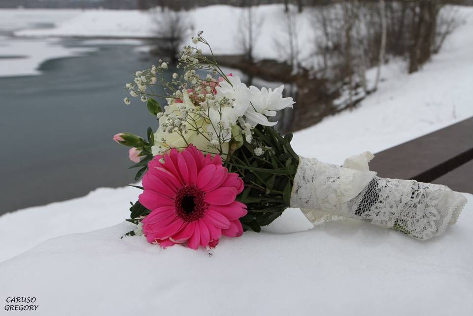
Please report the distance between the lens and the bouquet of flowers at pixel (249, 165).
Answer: 559 millimetres
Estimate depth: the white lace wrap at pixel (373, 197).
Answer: 570 millimetres
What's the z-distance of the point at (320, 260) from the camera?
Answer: 534 millimetres
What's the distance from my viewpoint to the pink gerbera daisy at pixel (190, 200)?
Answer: 542 millimetres
